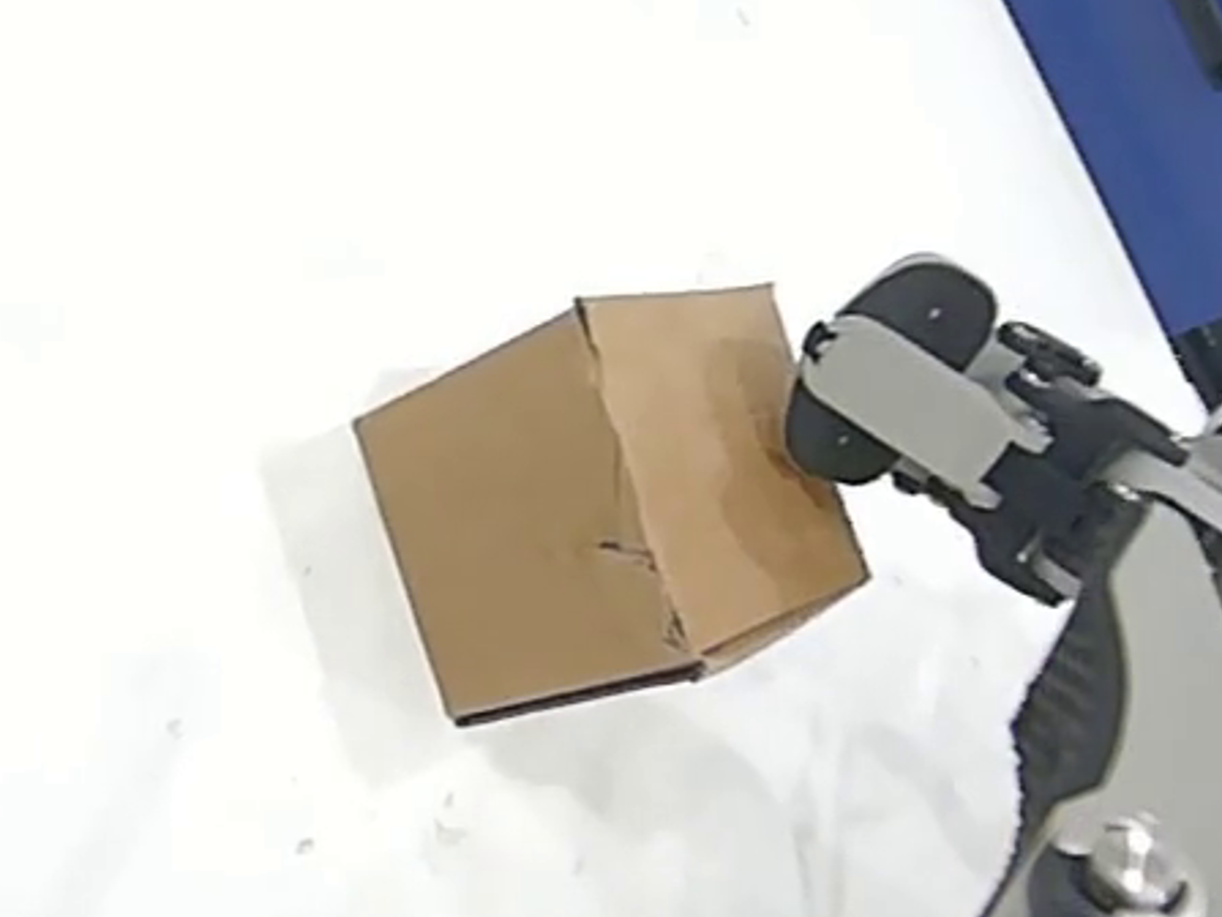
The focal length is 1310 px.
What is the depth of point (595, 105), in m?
0.457
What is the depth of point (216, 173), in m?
0.335
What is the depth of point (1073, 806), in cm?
9.0
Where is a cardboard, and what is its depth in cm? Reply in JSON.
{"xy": [593, 498], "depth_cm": 28.9}
